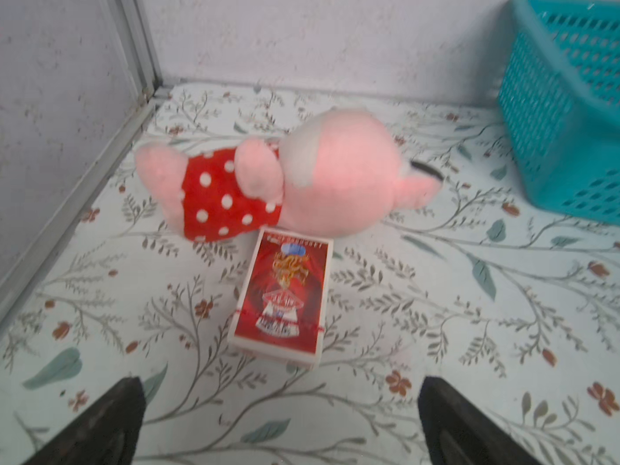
**Question:** which direction should the robot hand go, and how much, to face the pink plush toy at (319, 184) straight on
Answer in cm. Answer in a sentence.
**Answer:** The end effector points straight at the pink plush toy after shifting 2.6 centimeters right and 2.5 centimeters up.

**Question:** Tell me how much farther the gripper must advance to line up with the pink plush toy. Answer in cm. Answer in a sentence.
**Answer:** Only counting the approach direction, the pink plush toy is forward of the fingertip plane by 11.6 centimeters.

